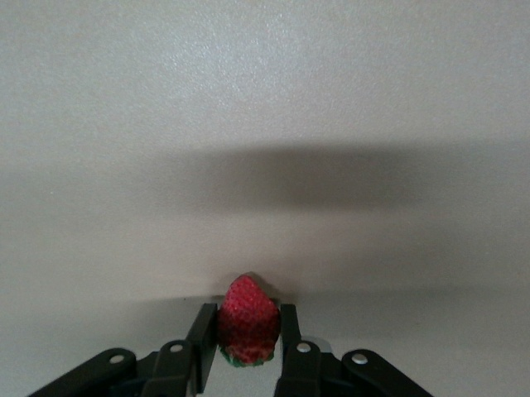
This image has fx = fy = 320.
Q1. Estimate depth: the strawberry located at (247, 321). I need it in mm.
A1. 140 mm.

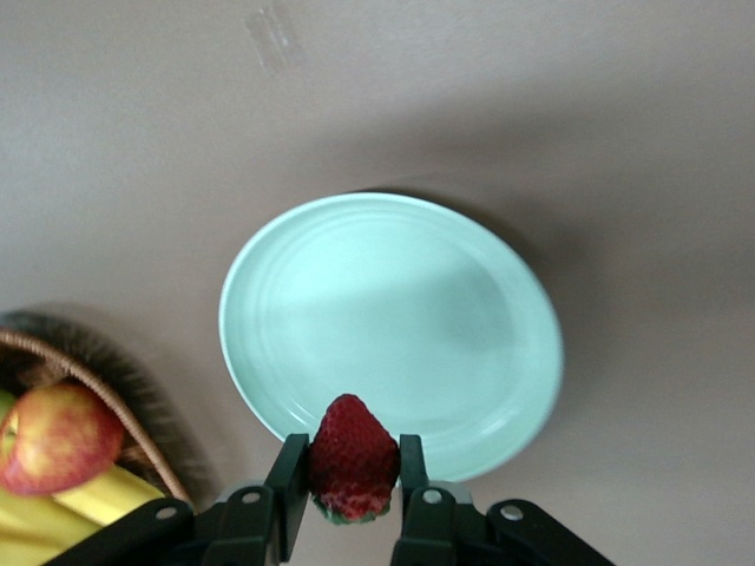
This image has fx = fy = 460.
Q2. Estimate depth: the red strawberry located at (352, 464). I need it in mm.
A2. 139 mm.

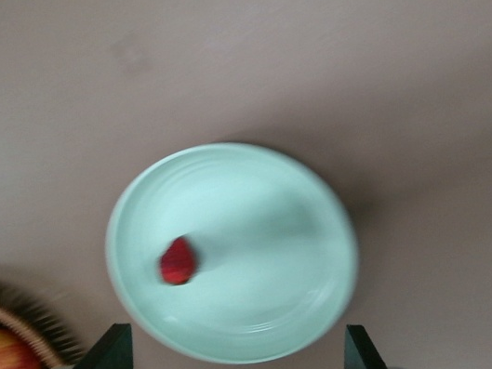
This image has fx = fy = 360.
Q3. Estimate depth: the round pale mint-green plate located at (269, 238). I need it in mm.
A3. 299 mm.

